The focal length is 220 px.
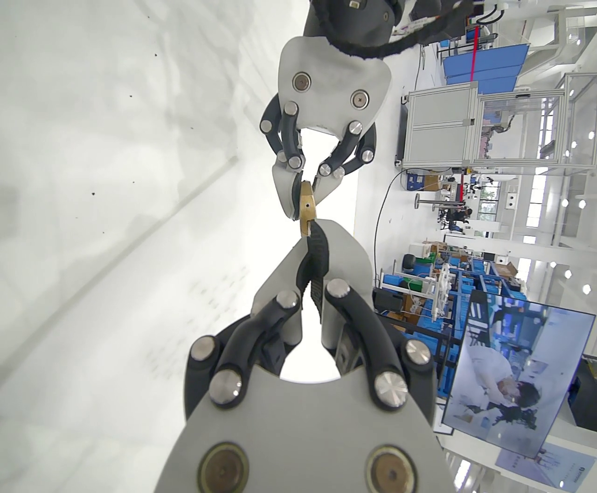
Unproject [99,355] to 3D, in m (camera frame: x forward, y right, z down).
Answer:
(0.174, -0.174, 0.102)

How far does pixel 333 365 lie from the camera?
55.3cm

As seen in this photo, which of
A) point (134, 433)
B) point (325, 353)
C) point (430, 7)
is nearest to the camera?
point (134, 433)

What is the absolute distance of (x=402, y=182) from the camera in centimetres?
333.9

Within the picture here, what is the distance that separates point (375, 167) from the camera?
238.2 centimetres

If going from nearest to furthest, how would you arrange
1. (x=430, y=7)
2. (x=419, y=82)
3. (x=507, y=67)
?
(x=430, y=7) < (x=419, y=82) < (x=507, y=67)

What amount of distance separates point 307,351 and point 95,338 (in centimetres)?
36.1

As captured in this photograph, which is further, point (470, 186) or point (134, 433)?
point (470, 186)

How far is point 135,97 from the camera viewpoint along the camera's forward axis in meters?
0.176

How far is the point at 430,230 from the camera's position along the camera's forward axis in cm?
605.5

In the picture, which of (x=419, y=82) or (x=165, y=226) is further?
(x=419, y=82)

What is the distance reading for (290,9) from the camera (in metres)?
0.293

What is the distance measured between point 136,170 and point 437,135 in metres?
3.244

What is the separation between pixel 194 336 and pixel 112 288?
0.330ft

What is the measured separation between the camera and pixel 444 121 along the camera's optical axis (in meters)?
2.551

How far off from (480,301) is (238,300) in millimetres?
2204

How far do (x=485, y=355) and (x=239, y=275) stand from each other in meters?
2.410

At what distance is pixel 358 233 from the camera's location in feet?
7.454

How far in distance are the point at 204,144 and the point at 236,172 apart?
47 millimetres

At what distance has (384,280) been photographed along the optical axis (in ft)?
10.362

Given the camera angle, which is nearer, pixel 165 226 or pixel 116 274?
pixel 116 274

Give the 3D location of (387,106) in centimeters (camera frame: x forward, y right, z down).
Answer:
(244.1, 98.0, -147.0)

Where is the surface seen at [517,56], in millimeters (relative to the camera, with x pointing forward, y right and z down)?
(4455, 4941, -4128)
